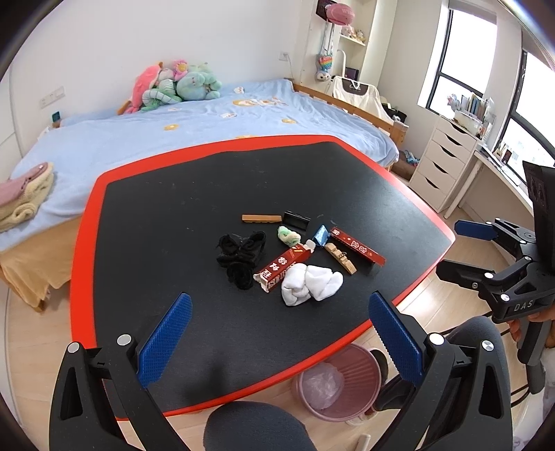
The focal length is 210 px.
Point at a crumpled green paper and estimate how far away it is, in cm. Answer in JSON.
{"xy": [288, 236], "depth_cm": 28.9}
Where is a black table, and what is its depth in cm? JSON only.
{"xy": [166, 215], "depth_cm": 30.8}
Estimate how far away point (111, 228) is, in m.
0.272
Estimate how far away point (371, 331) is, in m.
0.678
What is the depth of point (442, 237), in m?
0.367
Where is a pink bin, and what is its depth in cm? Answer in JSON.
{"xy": [341, 380], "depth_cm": 53.2}
